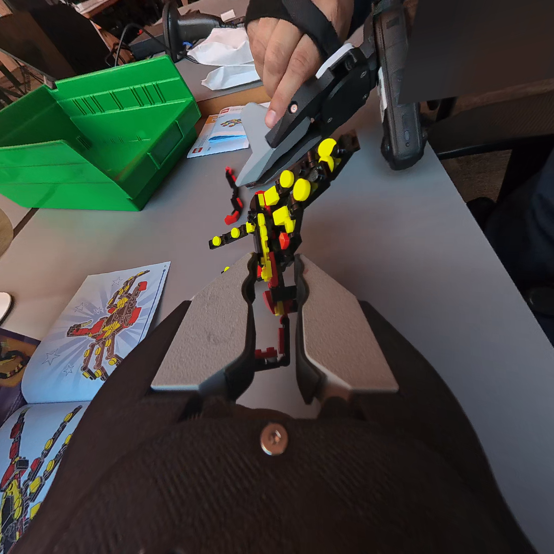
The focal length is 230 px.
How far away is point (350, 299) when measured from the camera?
0.094 m

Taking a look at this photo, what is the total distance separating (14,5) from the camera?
6.972ft

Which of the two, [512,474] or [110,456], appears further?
[512,474]

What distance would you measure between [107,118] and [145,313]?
42.4 cm

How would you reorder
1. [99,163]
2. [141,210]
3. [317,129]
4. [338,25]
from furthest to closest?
[99,163] → [141,210] → [317,129] → [338,25]

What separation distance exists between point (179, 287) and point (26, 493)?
0.164 meters

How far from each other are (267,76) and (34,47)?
735mm

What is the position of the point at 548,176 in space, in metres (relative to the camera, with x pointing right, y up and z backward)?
(0.235, 0.087, -0.201)

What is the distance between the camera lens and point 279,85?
7.87 inches

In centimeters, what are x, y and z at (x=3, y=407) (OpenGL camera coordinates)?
(-21.0, -10.0, -17.9)

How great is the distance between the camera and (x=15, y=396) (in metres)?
0.186

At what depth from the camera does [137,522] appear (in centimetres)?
3.9

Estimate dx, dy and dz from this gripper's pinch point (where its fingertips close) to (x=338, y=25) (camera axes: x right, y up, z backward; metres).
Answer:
(0.051, 0.192, -0.039)

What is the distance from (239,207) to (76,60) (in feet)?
2.410

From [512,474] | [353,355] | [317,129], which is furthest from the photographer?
[317,129]

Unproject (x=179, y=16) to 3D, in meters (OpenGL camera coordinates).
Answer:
(-0.225, 0.598, -0.533)

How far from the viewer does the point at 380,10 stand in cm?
17.8

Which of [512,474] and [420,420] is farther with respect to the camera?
[512,474]

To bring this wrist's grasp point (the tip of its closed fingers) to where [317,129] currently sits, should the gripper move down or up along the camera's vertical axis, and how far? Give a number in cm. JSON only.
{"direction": "up", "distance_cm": 13.8}

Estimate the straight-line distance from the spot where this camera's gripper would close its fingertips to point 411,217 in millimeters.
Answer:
143

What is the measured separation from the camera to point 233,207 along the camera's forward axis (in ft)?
0.881

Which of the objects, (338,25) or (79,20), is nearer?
(338,25)

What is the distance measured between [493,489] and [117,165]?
1.749 ft

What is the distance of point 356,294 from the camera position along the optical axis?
0.608ft

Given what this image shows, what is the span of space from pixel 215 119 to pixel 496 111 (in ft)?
1.422

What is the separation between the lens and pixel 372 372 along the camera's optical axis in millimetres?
68

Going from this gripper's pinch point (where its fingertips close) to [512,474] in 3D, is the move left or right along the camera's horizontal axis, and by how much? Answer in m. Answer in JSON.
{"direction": "right", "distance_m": 0.118}
